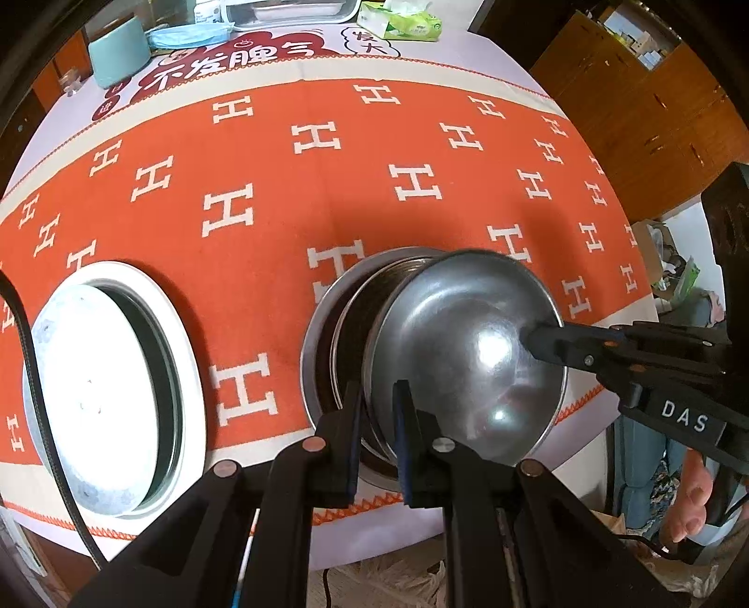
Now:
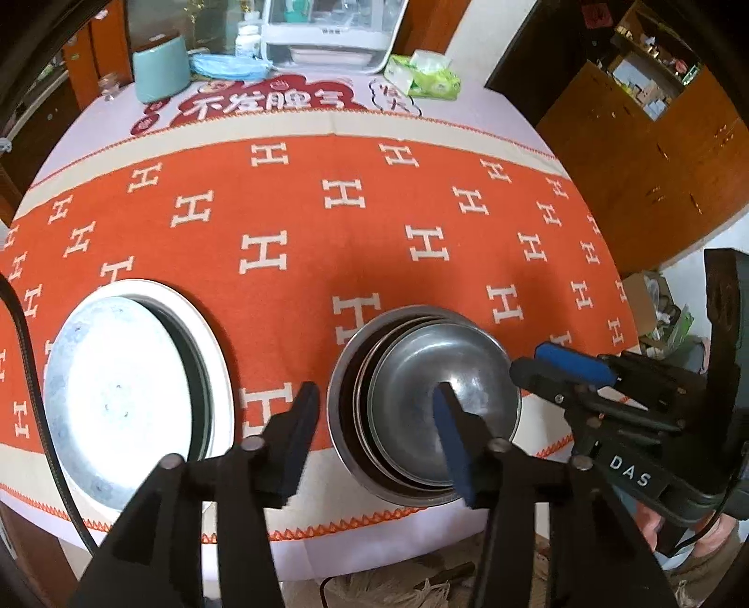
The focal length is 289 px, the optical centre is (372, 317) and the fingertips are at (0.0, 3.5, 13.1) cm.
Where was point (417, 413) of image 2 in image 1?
[427, 378]
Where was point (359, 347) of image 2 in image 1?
[334, 301]
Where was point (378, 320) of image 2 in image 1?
[356, 268]
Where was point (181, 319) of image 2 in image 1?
[142, 297]
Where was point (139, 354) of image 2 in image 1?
[105, 344]
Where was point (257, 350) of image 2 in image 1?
[225, 319]
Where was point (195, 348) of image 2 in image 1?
[158, 328]
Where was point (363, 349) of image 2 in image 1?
[339, 303]
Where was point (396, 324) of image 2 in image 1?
[379, 271]
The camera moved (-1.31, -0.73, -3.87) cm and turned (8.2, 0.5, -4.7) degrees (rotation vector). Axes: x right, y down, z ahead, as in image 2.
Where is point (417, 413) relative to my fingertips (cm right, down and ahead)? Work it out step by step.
Match in image 1: (427, 378)
Lens distortion: too large to triangulate
Depth by eye ≈ 17.7 cm
Right of the camera ≈ 2.9 cm
Down from the camera ≈ 6.2 cm
Offset = (right, down, depth) − fingertips = (2.9, 6.2, 17.7) − (0.0, 3.5, 13.1) = (2.9, 2.7, 4.6) cm
Is that point where the fingertips would close? no
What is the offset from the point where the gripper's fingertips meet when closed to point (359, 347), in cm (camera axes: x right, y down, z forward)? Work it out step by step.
Match in image 1: (334, 301)
Lens distortion: small
Without the rotation = (334, 301) rotated by (-8.2, -0.5, 4.7) degrees = (331, 339)
Shift in x = 331 − 359 = -28 px
Pixels from centre = 331 − 372 = -41 px
Depth = (focal length × move right − pixels from centre × move ahead) / shift = (289 × (-1.31) − (-41) × (-3.87)) / (-28) = (-378.59 − 158.67) / (-28) = -537.26 / (-28) = 19.2 cm
Right of the camera = (x − centre x) × depth / focal length = (359 − 372) × 19.2 / 289 = -0.9 cm
Down from the camera = (y − centre y) × depth / focal length = (347 − 317) × 19.2 / 289 = 2.0 cm
Offset = (right, down, depth) − fingertips = (-0.9, 2.0, 19.2) − (0.0, 3.5, 13.1) = (-0.9, -1.5, 6.1) cm
Is that point where the fingertips would close? no
